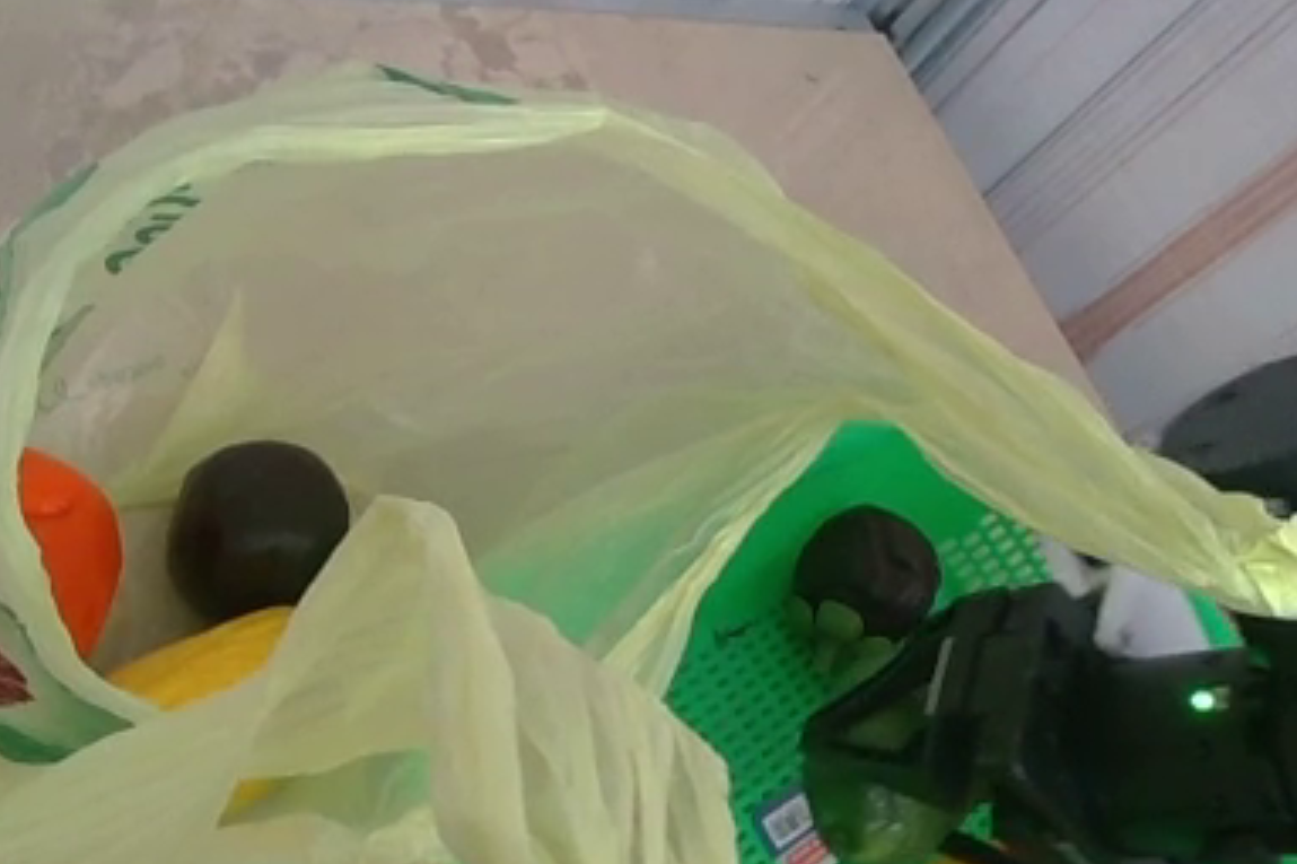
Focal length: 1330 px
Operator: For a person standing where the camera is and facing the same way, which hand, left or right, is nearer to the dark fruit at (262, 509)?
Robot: Left.
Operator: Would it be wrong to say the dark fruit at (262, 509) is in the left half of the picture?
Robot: No.
